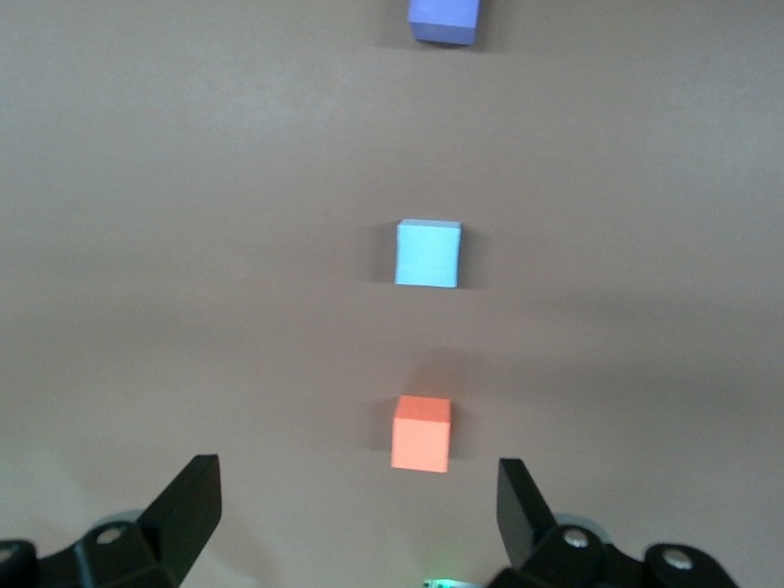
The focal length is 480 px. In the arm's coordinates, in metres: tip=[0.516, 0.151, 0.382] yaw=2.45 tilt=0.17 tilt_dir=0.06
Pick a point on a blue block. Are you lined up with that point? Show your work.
Blue block: at (429, 244)
Spot straight below the gripper: (421, 280)
Gap right in the image ≈ 0.008 m
Gap up in the image ≈ 0.037 m
Image right, in the arm's axes = (cos(yaw), sin(yaw)) = (cos(2.45), sin(2.45)) = (-0.770, 0.638)
Image up, in the arm's axes = (-sin(yaw), cos(yaw)) = (-0.638, -0.770)
Move = gap right × image right + gap up × image up = 0.008 × (-0.770, 0.638) + 0.037 × (-0.638, -0.770) = (-0.030, -0.023) m
Target = tip + move = (0.516, 0.151) + (-0.030, -0.023) = (0.486, 0.128) m
Length of the move = √((-0.030)² + (-0.023)²) = 0.038 m
Lined up (within 0.02 m)? 0.038 ≥ 0.02, so no
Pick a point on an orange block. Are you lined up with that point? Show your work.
Orange block: at (423, 419)
Spot straight below the gripper: (421, 280)
Gap right in the image ≈ 0.003 m
Gap up in the image ≈ -0.161 m
Image right, in the arm's axes = (cos(yaw), sin(yaw)) = (cos(2.45), sin(2.45)) = (-0.770, 0.638)
Image up, in the arm's axes = (-sin(yaw), cos(yaw)) = (-0.638, -0.770)
Move = gap right × image right + gap up × image up = 0.003 × (-0.770, 0.638) + (-0.161) × (-0.638, -0.770) = (0.100, 0.126) m
Target = tip + move = (0.516, 0.151) + (0.100, 0.126) = (0.616, 0.277) m
Length of the move = √(0.100² + 0.126²) = 0.161 m
Lined up (within 0.02 m)? 0.161 ≥ 0.02, so no
